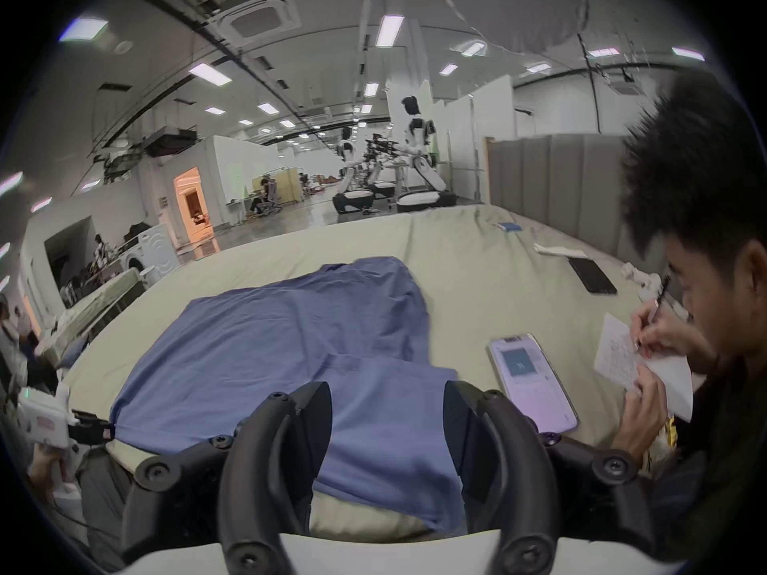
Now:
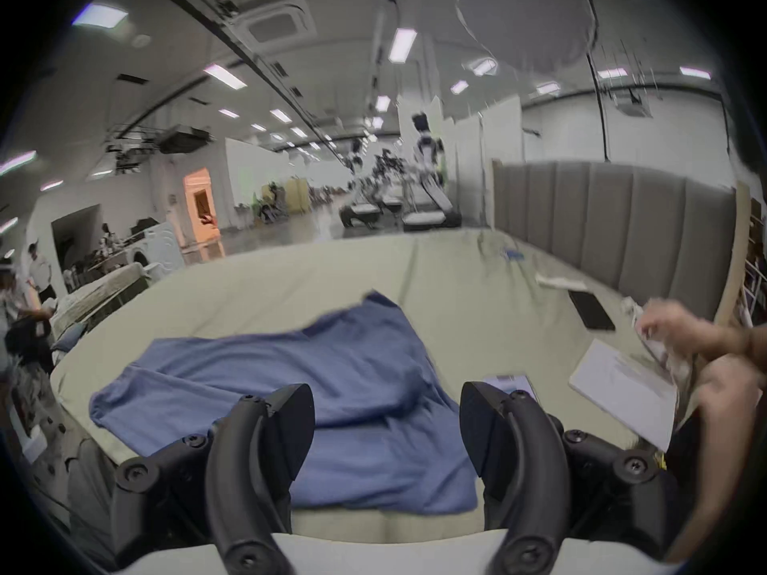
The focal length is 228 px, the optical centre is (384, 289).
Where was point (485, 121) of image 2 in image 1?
[476, 101]
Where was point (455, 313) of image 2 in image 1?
[457, 283]
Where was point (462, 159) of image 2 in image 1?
[454, 140]
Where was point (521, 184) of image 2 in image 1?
[515, 160]
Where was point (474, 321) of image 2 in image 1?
[477, 289]
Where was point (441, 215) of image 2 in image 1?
[435, 195]
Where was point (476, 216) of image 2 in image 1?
[470, 196]
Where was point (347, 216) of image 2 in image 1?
[341, 203]
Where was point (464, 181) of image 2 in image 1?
[457, 161]
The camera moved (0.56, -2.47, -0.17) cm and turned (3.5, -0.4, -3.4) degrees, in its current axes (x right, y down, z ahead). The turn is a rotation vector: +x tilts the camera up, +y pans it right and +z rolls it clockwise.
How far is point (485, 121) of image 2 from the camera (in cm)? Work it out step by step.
In image 1: (476, 101)
Lens distortion: too large to triangulate
Depth ≈ 246.4 cm
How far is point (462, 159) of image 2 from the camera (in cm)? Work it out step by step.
In image 1: (454, 140)
Lens distortion: too large to triangulate
Depth ≈ 349.1 cm
